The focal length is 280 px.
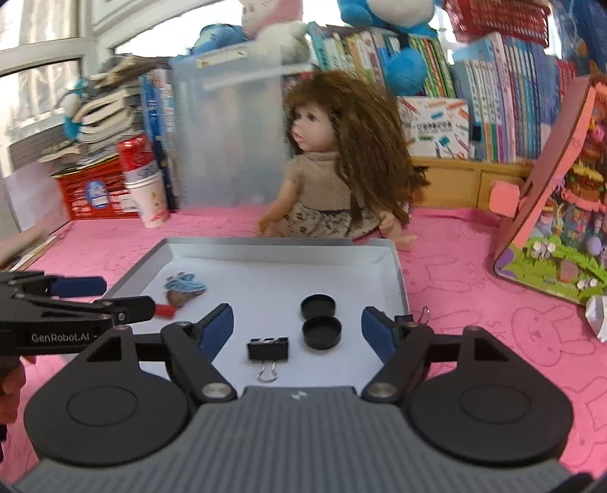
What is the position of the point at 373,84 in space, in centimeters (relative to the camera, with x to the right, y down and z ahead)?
(9.2, -19.7, 30.8)

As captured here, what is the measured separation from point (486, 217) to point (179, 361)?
18.30 inches

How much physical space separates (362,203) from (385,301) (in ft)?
0.46

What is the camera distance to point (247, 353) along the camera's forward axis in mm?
228

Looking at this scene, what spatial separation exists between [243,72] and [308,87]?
188 millimetres

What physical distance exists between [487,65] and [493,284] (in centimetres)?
34.3

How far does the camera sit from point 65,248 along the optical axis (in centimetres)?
46.0

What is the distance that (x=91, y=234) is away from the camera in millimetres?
507

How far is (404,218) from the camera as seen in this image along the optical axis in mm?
361

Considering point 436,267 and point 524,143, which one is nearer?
point 436,267

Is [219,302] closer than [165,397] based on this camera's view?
No

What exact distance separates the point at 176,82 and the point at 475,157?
555 millimetres

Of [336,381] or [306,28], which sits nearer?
[336,381]

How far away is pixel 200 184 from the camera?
0.51 meters

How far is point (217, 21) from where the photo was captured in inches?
23.32

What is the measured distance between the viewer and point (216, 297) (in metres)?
0.29

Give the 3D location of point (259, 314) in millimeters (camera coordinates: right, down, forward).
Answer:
(-40, 72, 270)

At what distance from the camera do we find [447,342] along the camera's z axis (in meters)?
0.08

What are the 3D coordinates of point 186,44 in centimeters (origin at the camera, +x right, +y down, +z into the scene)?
(-34.6, -60.3, 65.9)

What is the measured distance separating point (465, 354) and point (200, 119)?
534mm

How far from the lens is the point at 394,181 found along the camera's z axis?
324 mm

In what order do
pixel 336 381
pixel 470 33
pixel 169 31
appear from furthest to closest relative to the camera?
pixel 169 31
pixel 470 33
pixel 336 381

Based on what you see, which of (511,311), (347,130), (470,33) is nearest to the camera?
(511,311)
